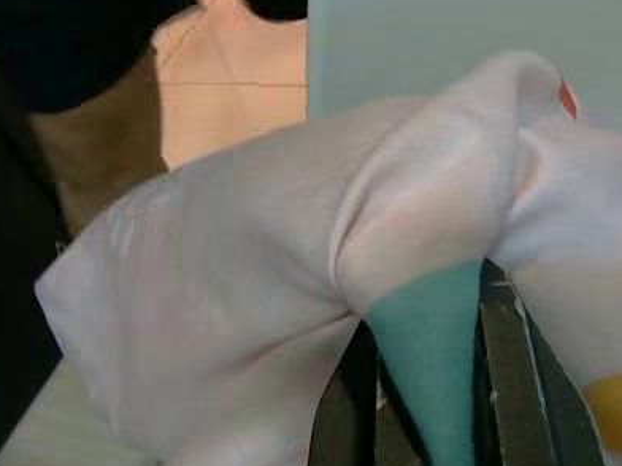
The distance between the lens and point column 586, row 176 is 104 millimeters.
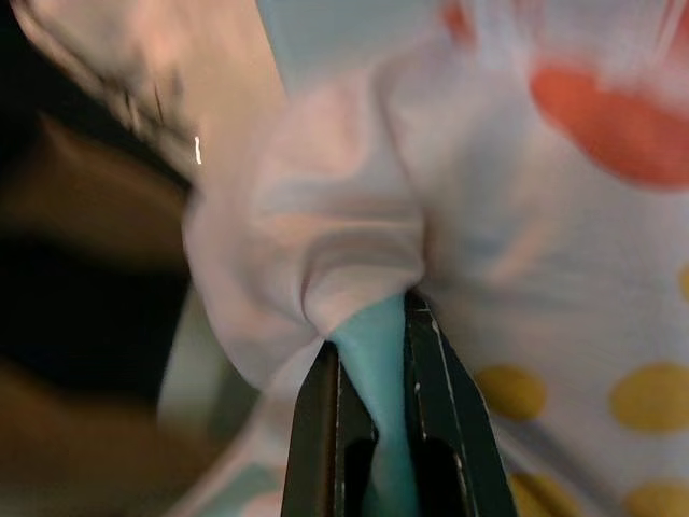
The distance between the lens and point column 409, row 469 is 64 millimeters.
